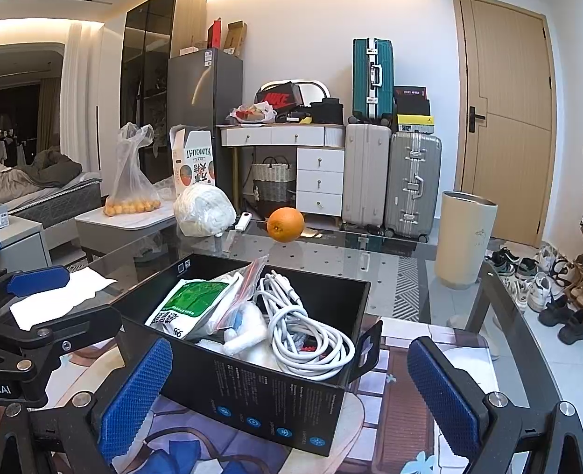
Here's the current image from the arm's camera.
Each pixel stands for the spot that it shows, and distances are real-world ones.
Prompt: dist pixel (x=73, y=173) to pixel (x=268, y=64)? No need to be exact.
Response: About 185 centimetres.

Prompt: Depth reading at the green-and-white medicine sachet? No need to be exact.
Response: About 20 centimetres.

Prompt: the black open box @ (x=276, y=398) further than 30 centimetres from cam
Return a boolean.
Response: False

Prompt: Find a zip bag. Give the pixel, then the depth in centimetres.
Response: (x=244, y=285), 21 centimetres

